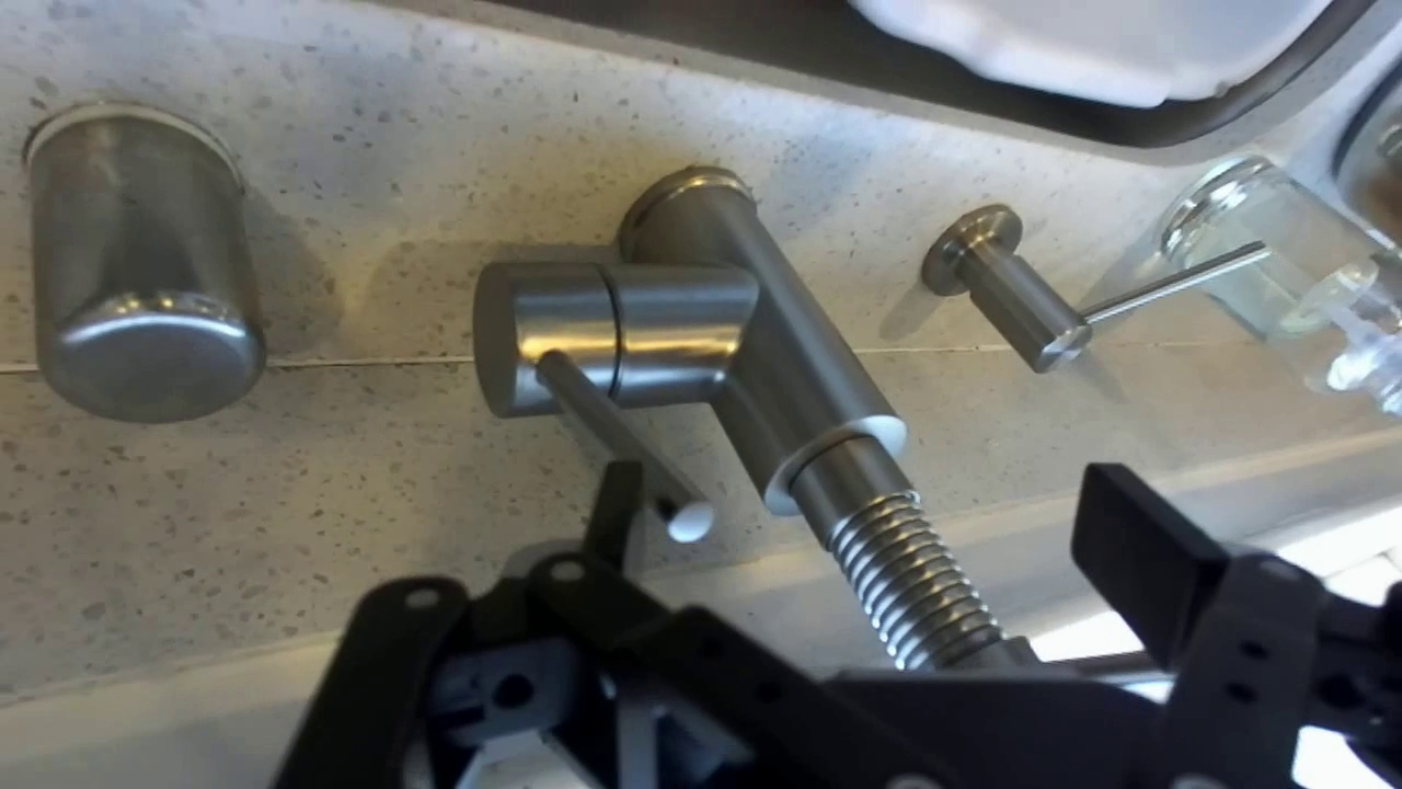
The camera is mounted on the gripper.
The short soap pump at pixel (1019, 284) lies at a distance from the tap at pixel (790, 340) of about 6.7 inches.
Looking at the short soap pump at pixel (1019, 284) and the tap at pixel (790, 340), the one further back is the short soap pump.
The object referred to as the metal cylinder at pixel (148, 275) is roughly 3.0 inches long.
